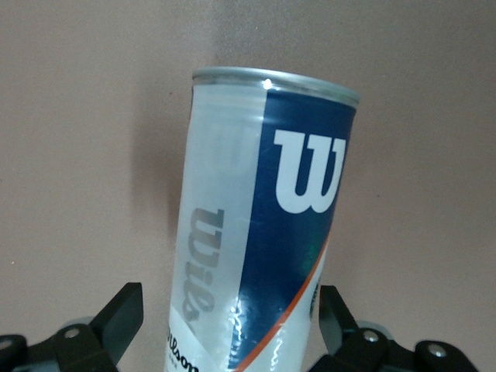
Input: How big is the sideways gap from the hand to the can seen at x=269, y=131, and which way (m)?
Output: right 0.017 meters
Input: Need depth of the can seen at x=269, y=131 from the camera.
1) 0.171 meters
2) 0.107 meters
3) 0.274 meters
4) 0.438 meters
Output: 2)
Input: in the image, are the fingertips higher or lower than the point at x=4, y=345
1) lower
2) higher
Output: 2)
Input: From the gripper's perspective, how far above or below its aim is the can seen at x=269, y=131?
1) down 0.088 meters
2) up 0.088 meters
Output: 2)
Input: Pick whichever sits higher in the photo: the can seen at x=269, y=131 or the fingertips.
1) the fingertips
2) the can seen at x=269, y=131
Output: 2)
